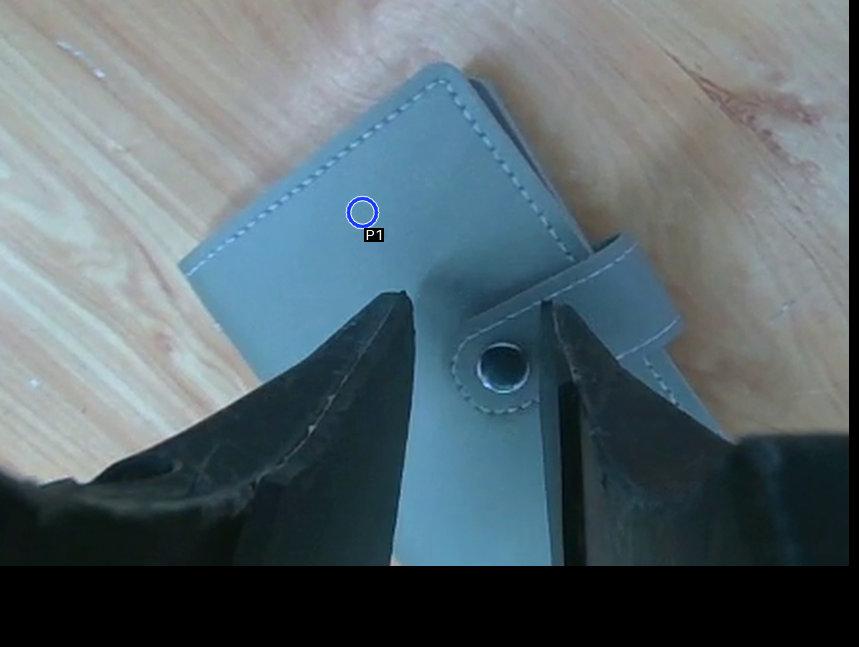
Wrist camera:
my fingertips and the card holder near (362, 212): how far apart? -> 30 millimetres
